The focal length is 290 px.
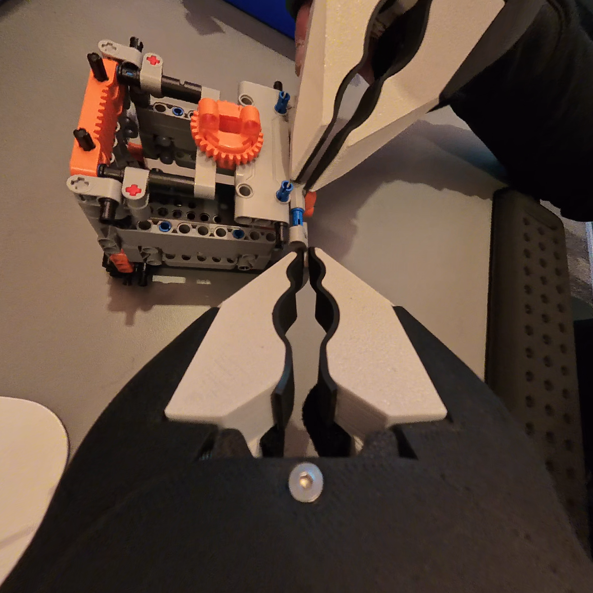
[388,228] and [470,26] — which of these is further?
[388,228]

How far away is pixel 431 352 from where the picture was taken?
78 millimetres

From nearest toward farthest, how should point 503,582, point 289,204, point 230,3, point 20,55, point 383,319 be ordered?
point 503,582 < point 383,319 < point 289,204 < point 20,55 < point 230,3

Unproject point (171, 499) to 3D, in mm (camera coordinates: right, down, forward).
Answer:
(-20, 33, 50)

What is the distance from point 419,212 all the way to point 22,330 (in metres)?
0.317

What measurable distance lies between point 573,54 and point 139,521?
37.4 cm

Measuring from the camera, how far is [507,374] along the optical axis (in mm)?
248

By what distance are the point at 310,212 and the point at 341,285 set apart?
0.197 ft

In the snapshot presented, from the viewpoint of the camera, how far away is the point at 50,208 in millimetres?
183

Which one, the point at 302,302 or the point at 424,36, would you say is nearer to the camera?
the point at 424,36

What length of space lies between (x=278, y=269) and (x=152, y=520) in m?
0.082

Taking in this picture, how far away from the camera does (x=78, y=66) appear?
209 mm

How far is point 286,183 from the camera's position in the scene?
12.0 centimetres

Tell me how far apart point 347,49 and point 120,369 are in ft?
0.635

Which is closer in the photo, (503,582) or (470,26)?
(503,582)

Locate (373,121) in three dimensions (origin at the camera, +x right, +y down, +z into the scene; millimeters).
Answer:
(31, -70, 111)

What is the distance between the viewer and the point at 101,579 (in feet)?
0.141

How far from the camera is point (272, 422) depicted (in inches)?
2.94

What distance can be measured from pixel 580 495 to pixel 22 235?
441 millimetres

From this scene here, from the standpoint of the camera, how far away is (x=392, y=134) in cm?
11.7

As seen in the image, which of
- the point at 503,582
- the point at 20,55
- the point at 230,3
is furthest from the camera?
the point at 230,3

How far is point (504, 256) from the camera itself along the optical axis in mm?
291

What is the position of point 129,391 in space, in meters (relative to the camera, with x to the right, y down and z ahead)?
(-0.039, 0.022, 0.072)
